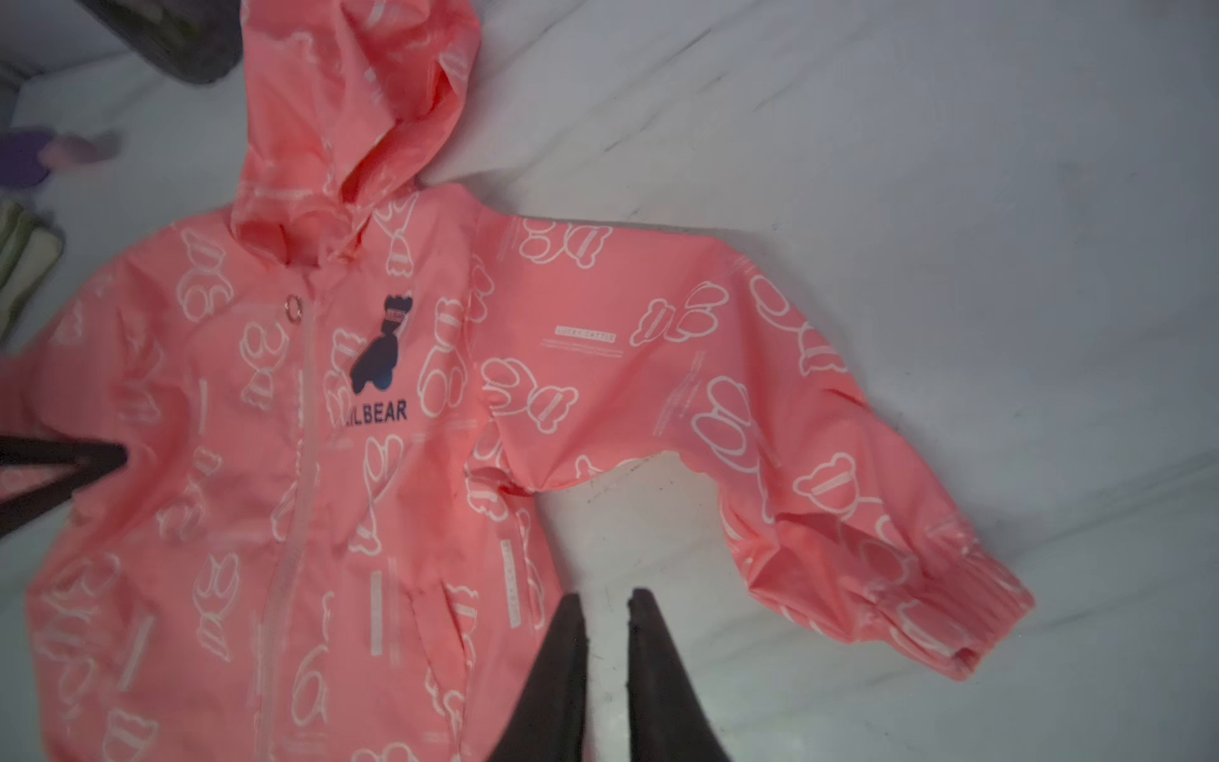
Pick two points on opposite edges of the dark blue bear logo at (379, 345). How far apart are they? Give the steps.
Physical span ≈ 6.1 cm
Edge pixels: (369, 381), (393, 296)
Apparent span = √((393 - 369)² + (381 - 296)²) = 88 px
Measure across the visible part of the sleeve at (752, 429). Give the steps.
Physical span ≈ 31.1 cm
Edge pixels: (471, 290), (978, 541)
Apparent span = √((978 - 471)² + (541 - 290)²) = 566 px
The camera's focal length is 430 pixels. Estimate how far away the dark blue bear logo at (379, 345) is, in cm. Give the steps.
Depth = focal length × physical span / apparent span = 430 × 6.1 / 88 = 29.8 cm
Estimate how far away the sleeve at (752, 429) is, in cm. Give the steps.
Depth = focal length × physical span / apparent span = 430 × 31.1 / 566 = 23.6 cm
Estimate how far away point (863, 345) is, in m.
0.243
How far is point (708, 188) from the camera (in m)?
0.283
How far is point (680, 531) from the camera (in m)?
0.249
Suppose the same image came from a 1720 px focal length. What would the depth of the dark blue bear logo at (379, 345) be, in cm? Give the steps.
Depth = focal length × physical span / apparent span = 1720 × 6.1 / 88 = 119.2 cm
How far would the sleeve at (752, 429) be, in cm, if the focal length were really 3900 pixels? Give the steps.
Depth = focal length × physical span / apparent span = 3900 × 31.1 / 566 = 214.3 cm
